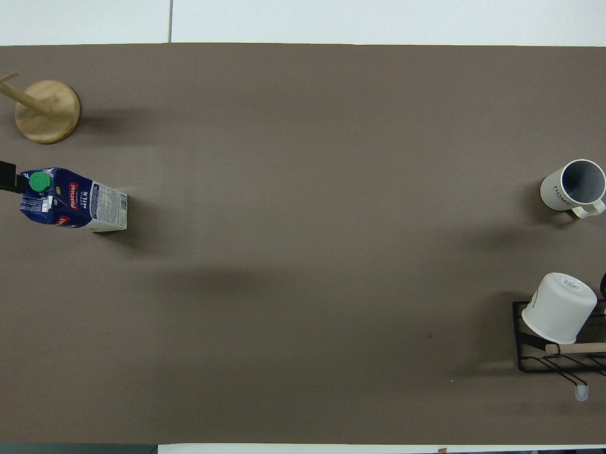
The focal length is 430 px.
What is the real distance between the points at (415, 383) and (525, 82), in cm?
64.2
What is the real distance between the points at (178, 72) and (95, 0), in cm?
25.4
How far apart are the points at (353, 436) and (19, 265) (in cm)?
72.8
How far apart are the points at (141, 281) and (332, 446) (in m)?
0.484
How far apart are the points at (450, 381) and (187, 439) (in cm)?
50.7
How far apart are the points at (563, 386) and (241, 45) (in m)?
0.929
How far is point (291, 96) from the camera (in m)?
0.884
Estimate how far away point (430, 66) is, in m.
0.890
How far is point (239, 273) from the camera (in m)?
0.849
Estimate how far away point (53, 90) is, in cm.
87.8
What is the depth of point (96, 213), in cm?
76.5
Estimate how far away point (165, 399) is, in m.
0.813
